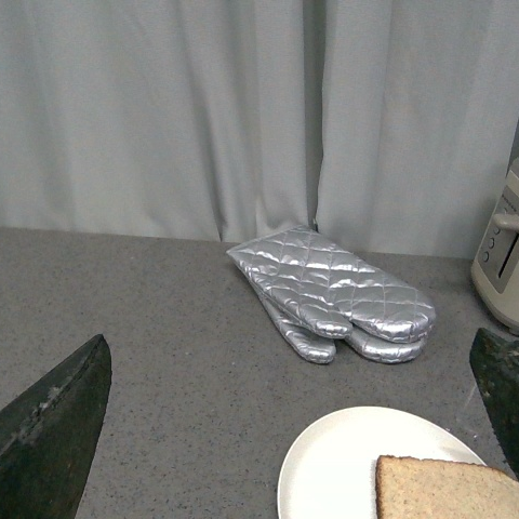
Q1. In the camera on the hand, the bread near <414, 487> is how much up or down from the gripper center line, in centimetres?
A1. down 26.8 centimetres

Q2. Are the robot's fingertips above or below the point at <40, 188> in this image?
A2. below

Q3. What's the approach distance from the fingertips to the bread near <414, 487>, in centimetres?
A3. 13.6 centimetres

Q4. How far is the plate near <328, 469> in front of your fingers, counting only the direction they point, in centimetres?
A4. 15.9 centimetres

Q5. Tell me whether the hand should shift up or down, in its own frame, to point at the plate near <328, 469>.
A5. down

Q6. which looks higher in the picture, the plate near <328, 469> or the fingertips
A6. the fingertips

